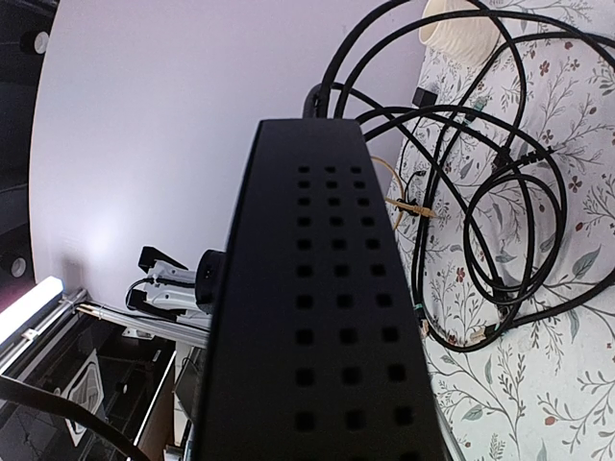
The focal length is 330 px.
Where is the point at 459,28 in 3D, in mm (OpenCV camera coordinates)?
(190, -253, 330)

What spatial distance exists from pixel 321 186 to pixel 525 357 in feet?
0.86

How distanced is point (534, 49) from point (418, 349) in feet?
1.25

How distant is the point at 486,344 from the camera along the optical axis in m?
0.27

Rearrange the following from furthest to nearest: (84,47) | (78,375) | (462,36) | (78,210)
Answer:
(78,375), (78,210), (84,47), (462,36)

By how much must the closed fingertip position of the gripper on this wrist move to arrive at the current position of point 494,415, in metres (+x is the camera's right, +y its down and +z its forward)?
(0.165, 0.115, 0.135)

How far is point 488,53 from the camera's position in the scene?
0.34 metres

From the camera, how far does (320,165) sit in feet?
0.24

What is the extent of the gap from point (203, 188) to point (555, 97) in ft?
2.24

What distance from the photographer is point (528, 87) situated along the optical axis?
0.887ft

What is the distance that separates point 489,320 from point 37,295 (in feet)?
3.05

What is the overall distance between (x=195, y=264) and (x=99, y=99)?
479 mm

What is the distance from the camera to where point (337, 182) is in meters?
0.07

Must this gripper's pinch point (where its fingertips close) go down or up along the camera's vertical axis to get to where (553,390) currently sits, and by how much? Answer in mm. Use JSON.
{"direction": "down", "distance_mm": 68}

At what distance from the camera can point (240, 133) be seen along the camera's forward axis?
0.69 meters

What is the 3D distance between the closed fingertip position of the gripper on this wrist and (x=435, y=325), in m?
0.33

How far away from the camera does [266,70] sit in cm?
64.2

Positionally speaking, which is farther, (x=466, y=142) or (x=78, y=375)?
(x=78, y=375)

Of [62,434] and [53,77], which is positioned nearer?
[53,77]

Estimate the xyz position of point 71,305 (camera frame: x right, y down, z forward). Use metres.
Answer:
(-0.653, 0.211, 0.721)

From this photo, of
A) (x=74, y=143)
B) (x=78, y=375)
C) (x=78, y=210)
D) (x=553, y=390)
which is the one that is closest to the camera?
(x=553, y=390)

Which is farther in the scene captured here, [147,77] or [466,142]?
[147,77]

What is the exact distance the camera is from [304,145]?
7.9cm

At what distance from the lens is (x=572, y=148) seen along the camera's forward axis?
0.21m

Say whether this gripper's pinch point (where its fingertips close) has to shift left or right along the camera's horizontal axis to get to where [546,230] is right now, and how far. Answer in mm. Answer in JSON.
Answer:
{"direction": "right", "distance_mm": 202}

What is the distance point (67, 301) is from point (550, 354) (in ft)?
3.31

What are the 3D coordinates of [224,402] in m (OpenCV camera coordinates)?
(-0.011, 0.022, 0.036)
